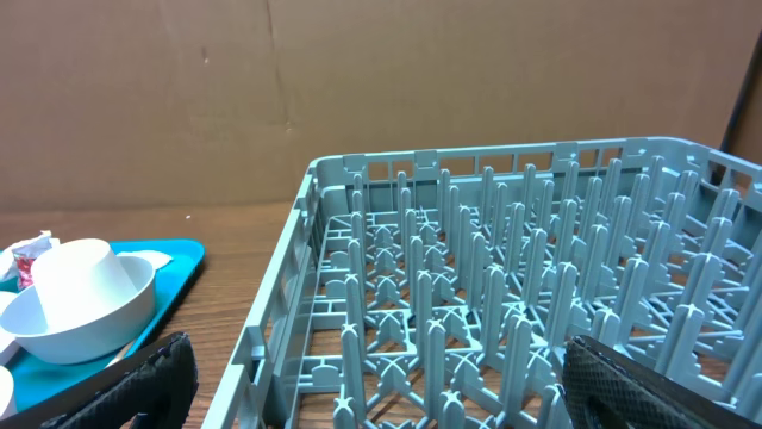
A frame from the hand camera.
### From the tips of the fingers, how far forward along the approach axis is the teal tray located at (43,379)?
I'd say 16.3 cm.

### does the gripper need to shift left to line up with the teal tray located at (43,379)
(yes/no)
Yes

